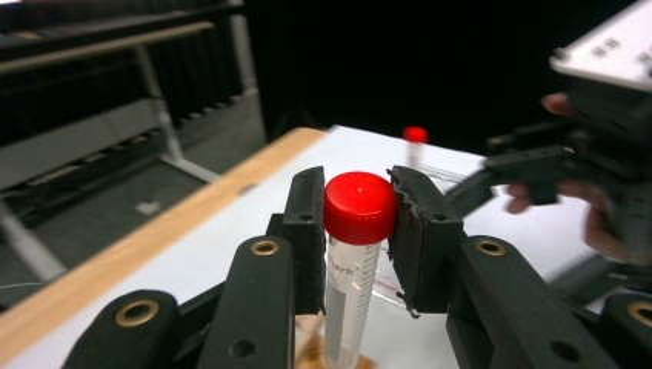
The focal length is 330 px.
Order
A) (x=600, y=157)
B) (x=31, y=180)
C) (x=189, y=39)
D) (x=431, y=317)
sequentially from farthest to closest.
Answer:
(x=189, y=39), (x=31, y=180), (x=431, y=317), (x=600, y=157)

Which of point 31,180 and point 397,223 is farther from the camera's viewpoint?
point 31,180

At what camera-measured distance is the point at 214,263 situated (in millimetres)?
400

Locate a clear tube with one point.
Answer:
(349,283)

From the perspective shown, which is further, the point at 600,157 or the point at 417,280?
the point at 600,157

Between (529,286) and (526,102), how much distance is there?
934mm

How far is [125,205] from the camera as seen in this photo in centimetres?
159.4

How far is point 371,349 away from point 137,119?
174.4 cm

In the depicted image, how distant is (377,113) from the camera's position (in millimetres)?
1175

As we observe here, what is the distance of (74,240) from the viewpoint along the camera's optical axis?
1.408 m

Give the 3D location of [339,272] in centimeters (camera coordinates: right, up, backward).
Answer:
(0.4, -2.6, -10.1)

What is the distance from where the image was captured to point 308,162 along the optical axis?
1.931 feet

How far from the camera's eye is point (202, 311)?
0.066m

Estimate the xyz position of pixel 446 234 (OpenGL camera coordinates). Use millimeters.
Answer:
(26, -11, -73)

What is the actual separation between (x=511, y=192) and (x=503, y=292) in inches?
7.76

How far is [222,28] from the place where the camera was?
2388 mm

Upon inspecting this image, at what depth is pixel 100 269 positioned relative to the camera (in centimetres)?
43.0

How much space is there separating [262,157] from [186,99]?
6.415 feet
